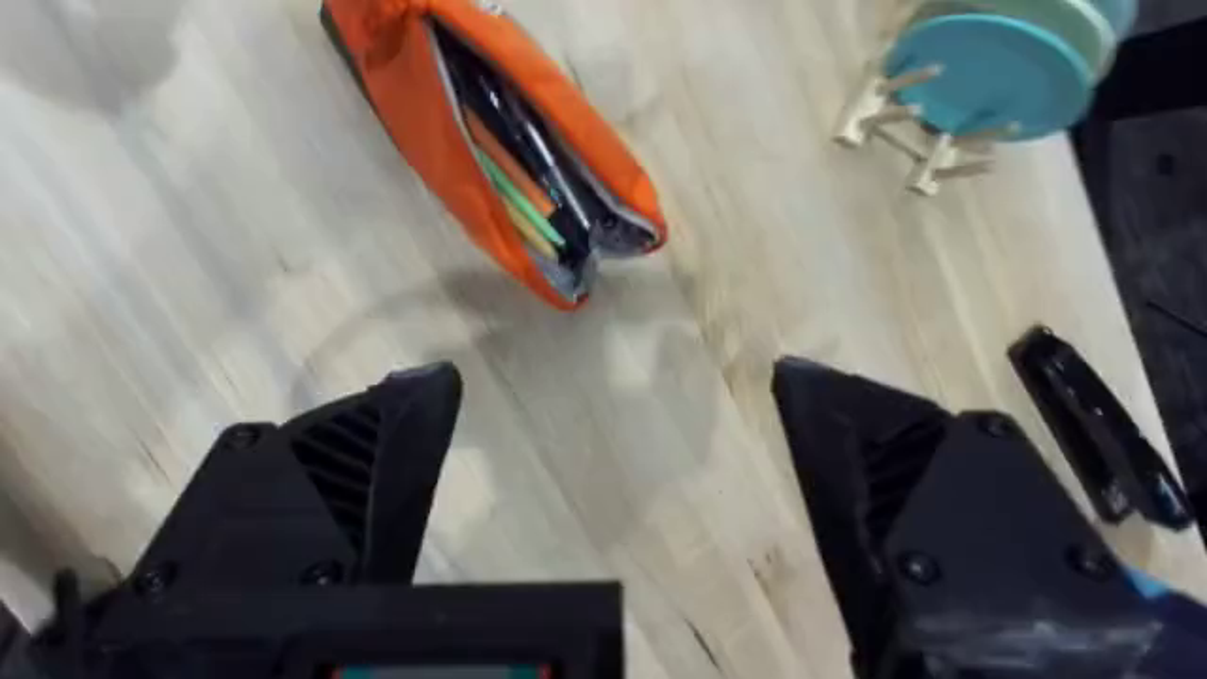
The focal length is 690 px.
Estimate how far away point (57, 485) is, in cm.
40.5
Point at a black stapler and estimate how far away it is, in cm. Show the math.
Pixel: (1083, 425)
Endpoints: (1022, 338), (1157, 524)
Span in the image = sqrt((1157 - 1022)**2 + (524 - 338)**2) = 230 px
True span ~ 17.1 cm
Depth = focal length * true span / span in the image = 690 * 17.1 / 230 = 51.3 cm
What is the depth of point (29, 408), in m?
0.396
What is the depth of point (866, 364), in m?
0.503
